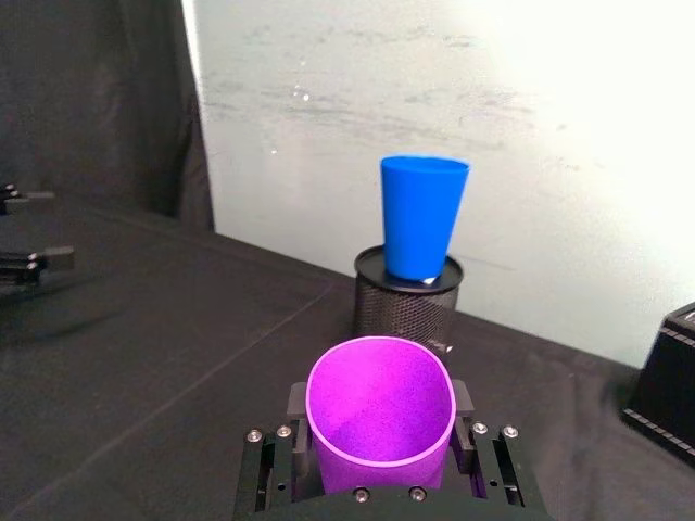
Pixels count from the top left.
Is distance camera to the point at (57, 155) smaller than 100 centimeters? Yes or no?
yes
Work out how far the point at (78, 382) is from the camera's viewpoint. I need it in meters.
about 0.334 meters
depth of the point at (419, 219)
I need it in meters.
about 0.292 meters
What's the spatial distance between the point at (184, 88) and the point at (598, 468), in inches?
about 39.0 inches
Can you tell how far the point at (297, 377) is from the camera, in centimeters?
about 35.4 centimeters
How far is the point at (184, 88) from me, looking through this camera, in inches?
about 37.0 inches
